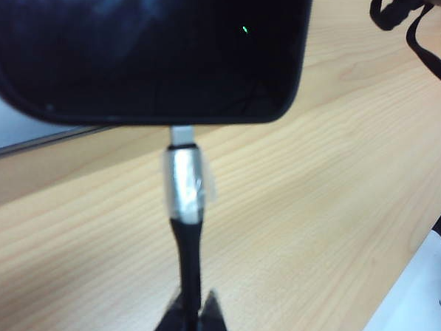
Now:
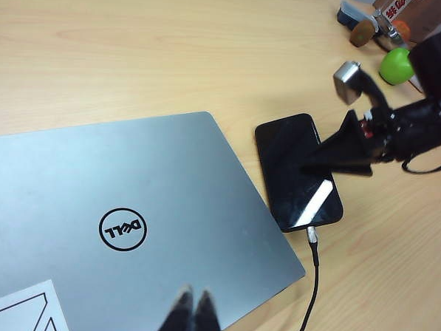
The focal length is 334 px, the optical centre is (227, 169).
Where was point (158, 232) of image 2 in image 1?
out of view
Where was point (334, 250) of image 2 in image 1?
[324, 70]
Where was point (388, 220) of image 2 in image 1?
[383, 59]
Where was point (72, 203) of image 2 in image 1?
out of view
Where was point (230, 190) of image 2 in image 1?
out of view
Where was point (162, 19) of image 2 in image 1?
out of view
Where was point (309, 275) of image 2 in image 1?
hidden
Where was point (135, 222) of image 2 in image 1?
out of view
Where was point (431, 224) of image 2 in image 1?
[422, 78]
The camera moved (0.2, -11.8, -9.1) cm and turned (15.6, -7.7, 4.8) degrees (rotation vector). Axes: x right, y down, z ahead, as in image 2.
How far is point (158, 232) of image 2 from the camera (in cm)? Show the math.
Match in image 1: out of view, so can't triangulate
Depth ≈ 30.5 cm
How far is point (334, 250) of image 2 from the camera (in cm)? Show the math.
Match in image 1: (324, 70)
Lens distortion: small
Corrected for the turn = (324, 70) rotated by (-15.6, 7.7, -4.8) degrees = (364, 152)
Disparity in y = 152 - 250 = -98 px
Pixels from centre = 152 - 169 = -17 px
Depth = (focal length × move down - pixels from centre × move ahead) / disparity = (334 × (-11.8) - (-17) × (-9.1)) / (-98) = (-3941.2 - 154.7) / (-98) = -4095.9 / (-98) = 41.8 cm
